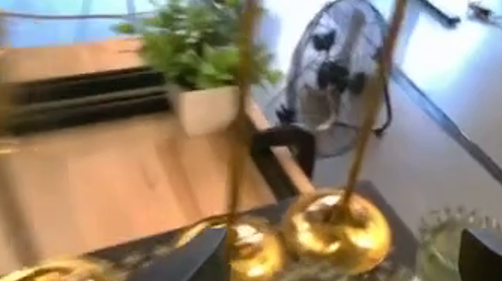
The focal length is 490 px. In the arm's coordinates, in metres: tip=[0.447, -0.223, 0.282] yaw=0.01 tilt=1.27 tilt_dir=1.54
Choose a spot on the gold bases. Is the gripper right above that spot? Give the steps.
Gold bases: at (337, 230)
Spot straight below the gripper: below the picture
Gap right in the picture ~ 0.024 m
Gap up in the picture ~ 0.131 m
Picture right, in the arm's axes = (cos(yaw), sin(yaw)) = (cos(0.01), sin(0.01)) = (1.000, 0.010)
Picture up, in the arm's axes = (-sin(yaw), cos(yaw)) = (-0.010, 1.000)
Move = gap right * picture right + gap up * picture up = 0.024 * (1.000, 0.010) + 0.131 * (-0.010, 1.000) = (0.023, 0.131) m
New position = tip + move = (0.447, -0.223) + (0.023, 0.131) = (0.470, -0.092) m
Distance to move = sqrt(0.023**2 + 0.131**2) = 0.133 m
Lined up (within 0.02 m)? 0.133 >= 0.02, so no
